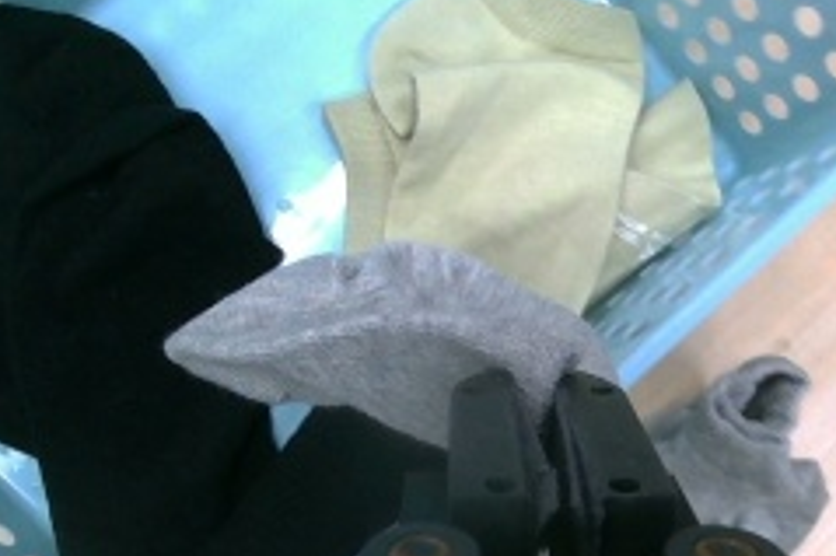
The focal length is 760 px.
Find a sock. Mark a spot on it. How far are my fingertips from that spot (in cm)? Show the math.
Where the fingertips would meet: at (523, 435), depth ≈ 11.4 cm
Sock: at (753, 491), depth ≈ 21.2 cm
Ahead = object depth - fingertip depth = 21.2 - 11.4 = 9.8 cm
Right of the fingertips ≈ 7.3 cm
Down from the fingertips ≈ 2.2 cm
Straight-line distance = √(ahead² + right² + down²) = √(9.8² + 7.3² + 2.2²) = 12.4 cm
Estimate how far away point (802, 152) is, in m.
0.234
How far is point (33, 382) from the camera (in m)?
0.234
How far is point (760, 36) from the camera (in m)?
0.225
